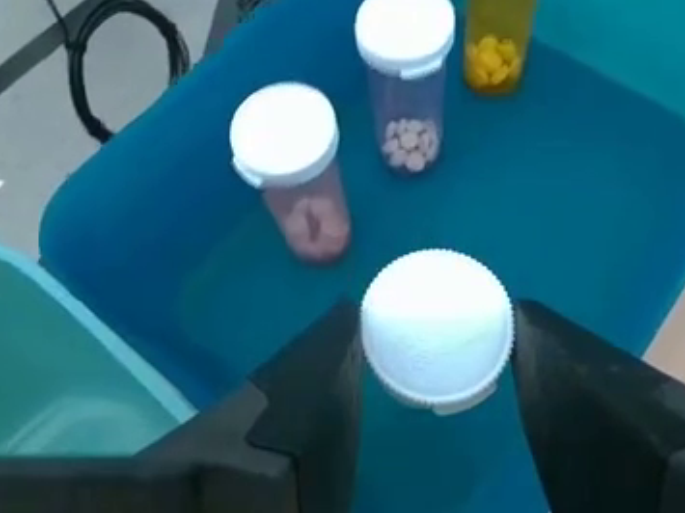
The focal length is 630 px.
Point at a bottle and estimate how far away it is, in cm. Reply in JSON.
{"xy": [435, 328], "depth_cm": 10.2}
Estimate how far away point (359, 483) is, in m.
0.173
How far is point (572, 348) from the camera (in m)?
0.084
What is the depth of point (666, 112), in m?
0.221
